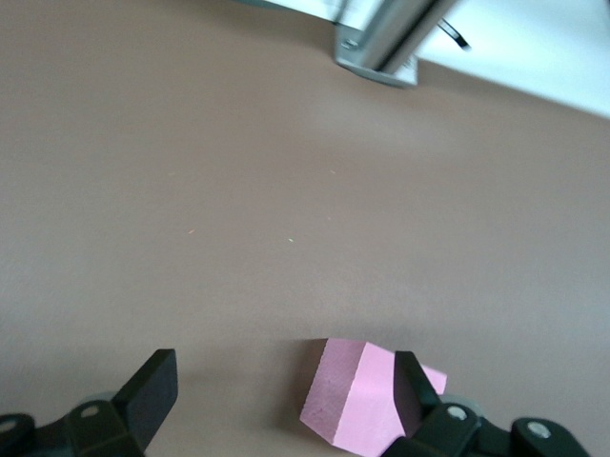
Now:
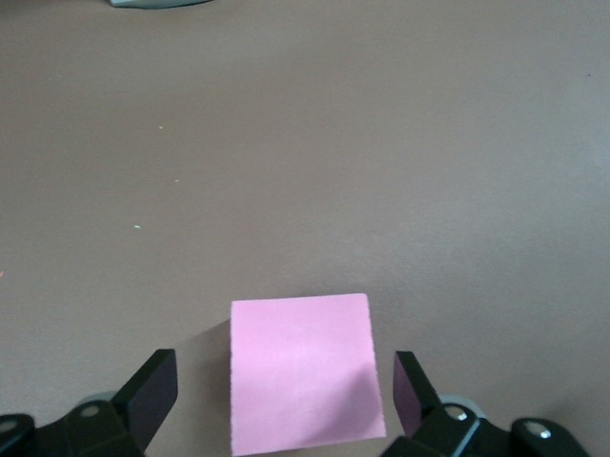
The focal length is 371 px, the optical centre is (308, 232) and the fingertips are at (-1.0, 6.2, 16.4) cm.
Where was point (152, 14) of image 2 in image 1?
[359, 81]
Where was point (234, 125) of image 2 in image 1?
[381, 193]
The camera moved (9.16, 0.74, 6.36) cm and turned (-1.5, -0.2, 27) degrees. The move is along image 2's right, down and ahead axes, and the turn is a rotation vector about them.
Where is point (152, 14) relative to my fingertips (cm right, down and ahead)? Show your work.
In image 1: (359, 81)
Lens distortion: small
Without the rotation = (359, 81) rotated by (1.5, 0.2, -27) degrees = (284, 63)
Parallax in x = 284 - 152 = 132 px
Pixels from centre = 284 - 308 = -24 px
Depth = (focal length * move right - pixels from centre * move ahead) / parallax = (371 * 9.16 - (-24) * 6.36) / 132 = (3398.36 - (-152.64)) / 132 = 3551 / 132 = 26.9 cm
Right of the camera ≈ -11.5 cm
Down from the camera ≈ -16.0 cm
Offset = (right, down, depth) - fingertips = (-11.5, -16.0, 26.9) - (-1.0, 6.2, 16.4) = (-10.5, -22.2, 10.5) cm
Between the fingers? no
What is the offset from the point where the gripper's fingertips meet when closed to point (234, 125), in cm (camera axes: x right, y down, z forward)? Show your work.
In image 1: (381, 193)
Lens distortion: small
Without the rotation = (381, 193) rotated by (1.5, 0.2, -27) degrees = (355, 154)
Parallax in x = 355 - 234 = 121 px
Pixels from centre = 355 - 308 = 47 px
Depth = (focal length * move right - pixels from centre * move ahead) / parallax = (371 * 9.16 - 47 * 6.36) / 121 = (3398.36 - 298.92) / 121 = 3099.44 / 121 = 25.6 cm
Right of the camera = (x - centre x) * depth / focal length = (234 - 308) * 25.6 / 371 = -5.1 cm
Down from the camera = (y - centre y) * depth / focal length = (125 - 232) * 25.6 / 371 = -7.4 cm
Offset = (right, down, depth) - fingertips = (-5.1, -7.4, 25.6) - (-1.0, 6.2, 16.4) = (-4.1, -13.6, 9.2) cm
Between the fingers? no
